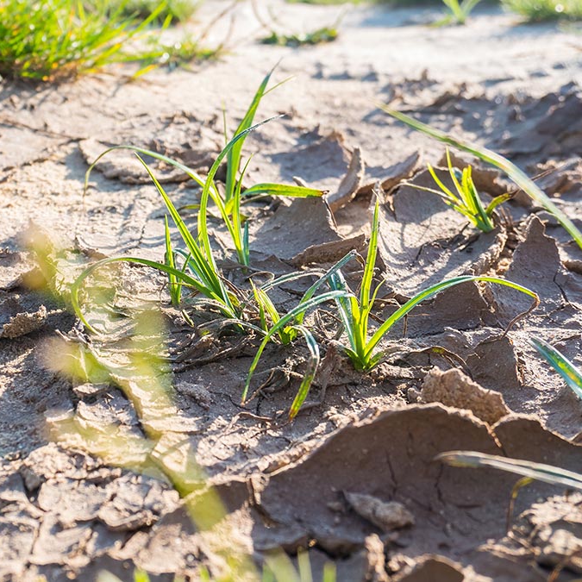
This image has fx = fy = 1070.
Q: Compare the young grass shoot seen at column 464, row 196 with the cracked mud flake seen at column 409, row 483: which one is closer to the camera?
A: Going with the cracked mud flake.
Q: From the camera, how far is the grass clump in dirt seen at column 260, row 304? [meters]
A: The grass clump in dirt seen at column 260, row 304 sits about 0.457 meters away.
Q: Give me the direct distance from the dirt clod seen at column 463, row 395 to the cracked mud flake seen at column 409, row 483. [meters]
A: Close to 0.045 meters.
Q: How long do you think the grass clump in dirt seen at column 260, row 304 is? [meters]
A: About 0.203 meters.
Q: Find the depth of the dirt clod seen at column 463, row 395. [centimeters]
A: That's 40.9 centimeters.
